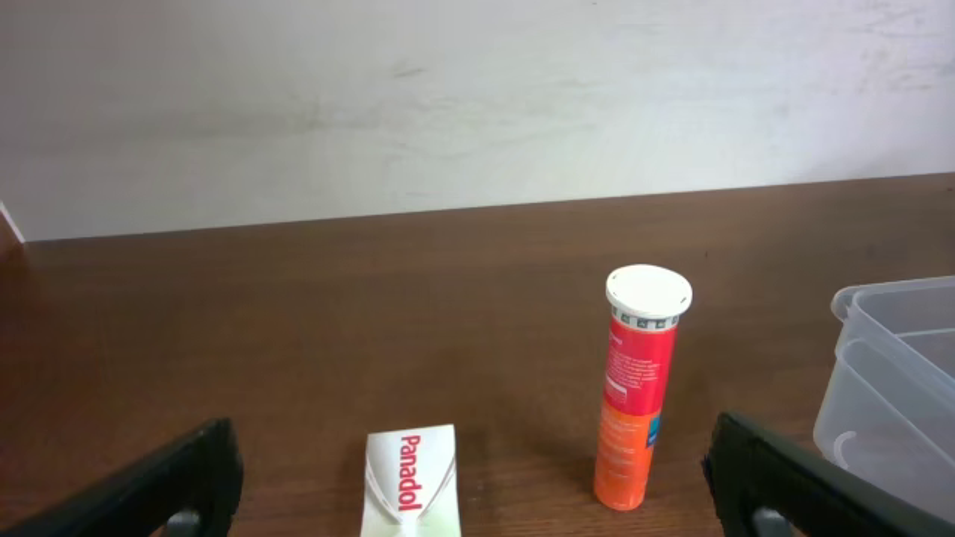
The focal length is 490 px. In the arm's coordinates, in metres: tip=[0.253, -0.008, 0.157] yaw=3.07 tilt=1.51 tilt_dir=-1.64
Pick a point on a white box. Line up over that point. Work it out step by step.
White box: pixel (409, 455)
Spot straight below the gripper: below the image
Error right in the image ≈ -0.044 m
Error up in the image ≈ 0.111 m
Image right, in the arm's axes = (cos(yaw), sin(yaw)) = (cos(3.07), sin(3.07)) = (-0.997, 0.072)
Image up, in the arm's axes = (-sin(yaw), cos(yaw)) = (-0.072, -0.997)
Move = error right · image right + error up · image up = -0.044 · (-0.997, 0.072) + 0.111 · (-0.072, -0.997) = (0.036, -0.114) m
Target = tip + move = (0.253, -0.008) + (0.036, -0.114) = (0.289, -0.122) m
Distance to move = √(0.036² + (-0.114)²) = 0.120 m
Already lined up (within 0.02 m)? 0.120 ≥ 0.02, so no
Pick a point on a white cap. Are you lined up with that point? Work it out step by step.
White cap: pixel (648, 291)
Spot straight below the gripper: below the image
Error right in the image ≈ 0.069 m
Error up in the image ≈ 0.102 m
Image right, in the arm's axes = (cos(yaw), sin(yaw)) = (cos(3.07), sin(3.07)) = (-0.997, 0.072)
Image up, in the arm's axes = (-sin(yaw), cos(yaw)) = (-0.072, -0.997)
Move = error right · image right + error up · image up = 0.069 · (-0.997, 0.072) + 0.102 · (-0.072, -0.997) = (-0.076, -0.097) m
Target = tip + move = (0.253, -0.008) + (-0.076, -0.097) = (0.177, -0.105) m
Distance to move = √((-0.076)² + (-0.097)²) = 0.123 m
Lined up (within 0.02 m)? 0.123 ≥ 0.02, so no
